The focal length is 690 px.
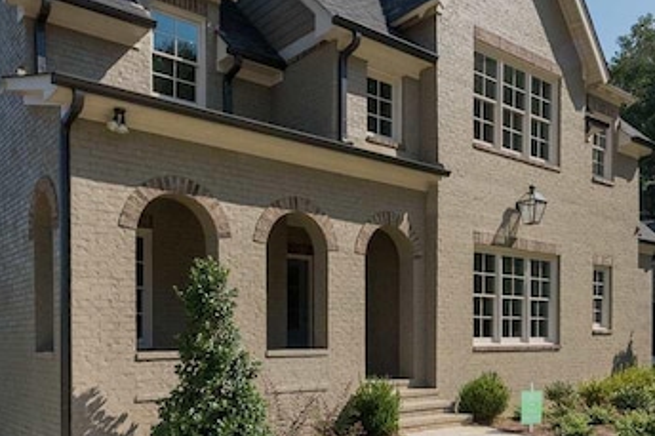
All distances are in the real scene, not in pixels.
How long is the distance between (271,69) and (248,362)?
653cm

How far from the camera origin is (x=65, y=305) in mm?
8486

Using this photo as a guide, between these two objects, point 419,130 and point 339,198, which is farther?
point 419,130

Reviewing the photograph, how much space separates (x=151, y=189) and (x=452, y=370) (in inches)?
279

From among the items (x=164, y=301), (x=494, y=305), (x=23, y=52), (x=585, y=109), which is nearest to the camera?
(x=23, y=52)

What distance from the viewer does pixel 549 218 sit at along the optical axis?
16307 millimetres

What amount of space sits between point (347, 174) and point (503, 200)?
15.3 ft

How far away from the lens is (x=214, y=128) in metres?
9.67

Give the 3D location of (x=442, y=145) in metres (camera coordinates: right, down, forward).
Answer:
(2.25, -1.43, 13.66)

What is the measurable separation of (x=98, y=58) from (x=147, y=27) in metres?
0.95

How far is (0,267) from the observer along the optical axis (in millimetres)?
11170

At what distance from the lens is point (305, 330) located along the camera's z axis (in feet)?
46.8

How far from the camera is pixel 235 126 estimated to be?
9784mm

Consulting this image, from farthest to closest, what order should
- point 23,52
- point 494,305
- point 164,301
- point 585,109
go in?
point 585,109
point 494,305
point 164,301
point 23,52

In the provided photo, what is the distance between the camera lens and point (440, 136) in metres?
13.7

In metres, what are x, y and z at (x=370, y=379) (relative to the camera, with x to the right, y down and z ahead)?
(0.71, 2.71, 11.79)

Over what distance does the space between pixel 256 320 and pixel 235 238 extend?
4.10 ft

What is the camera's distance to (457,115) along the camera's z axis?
14.1 meters

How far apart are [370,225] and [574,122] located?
7.72 m

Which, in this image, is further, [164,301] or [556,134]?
[556,134]

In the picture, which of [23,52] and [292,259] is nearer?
[23,52]

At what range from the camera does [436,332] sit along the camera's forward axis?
13136 mm

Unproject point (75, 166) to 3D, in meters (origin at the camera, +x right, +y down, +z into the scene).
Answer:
(-3.17, -0.65, 8.55)
